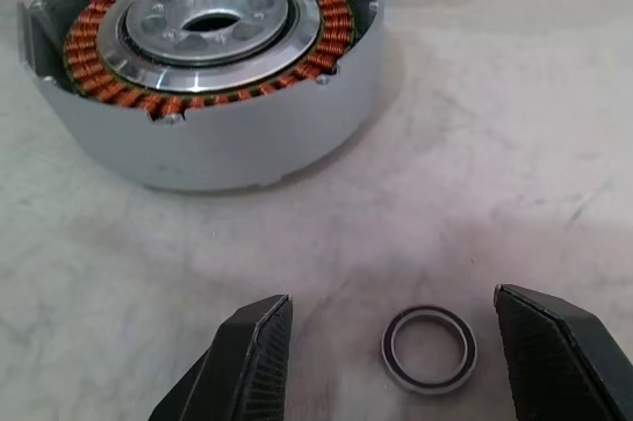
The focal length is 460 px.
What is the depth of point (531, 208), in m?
0.12
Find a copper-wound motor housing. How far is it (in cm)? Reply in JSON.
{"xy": [217, 93], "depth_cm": 11.4}
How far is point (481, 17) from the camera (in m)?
0.17
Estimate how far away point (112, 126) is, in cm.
10.4
